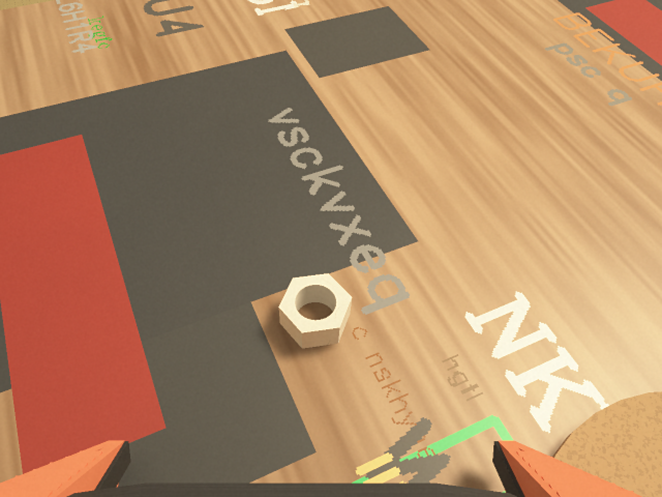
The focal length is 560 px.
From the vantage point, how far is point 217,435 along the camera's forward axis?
127 millimetres

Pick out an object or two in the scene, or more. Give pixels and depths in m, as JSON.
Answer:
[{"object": "nut", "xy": [309, 294], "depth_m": 0.145}]

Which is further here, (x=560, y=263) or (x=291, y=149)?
(x=291, y=149)

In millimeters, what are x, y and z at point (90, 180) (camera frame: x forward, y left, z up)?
(173, 75, 21)

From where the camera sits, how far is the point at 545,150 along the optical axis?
18.8cm

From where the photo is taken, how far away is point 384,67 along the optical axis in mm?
213

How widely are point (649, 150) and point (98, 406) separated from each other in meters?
0.187

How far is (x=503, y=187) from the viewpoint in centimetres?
17.7

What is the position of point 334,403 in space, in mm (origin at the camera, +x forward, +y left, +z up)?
(132, -1, -37)

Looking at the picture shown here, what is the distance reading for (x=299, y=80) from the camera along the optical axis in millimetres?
207

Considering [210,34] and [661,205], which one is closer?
[661,205]

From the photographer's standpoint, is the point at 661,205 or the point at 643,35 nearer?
the point at 661,205

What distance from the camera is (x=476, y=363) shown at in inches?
5.50

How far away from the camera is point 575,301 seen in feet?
0.498

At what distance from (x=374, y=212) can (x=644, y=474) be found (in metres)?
0.094

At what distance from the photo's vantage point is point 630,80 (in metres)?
0.214

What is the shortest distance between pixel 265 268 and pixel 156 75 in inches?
3.84

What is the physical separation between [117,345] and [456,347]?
0.281 ft
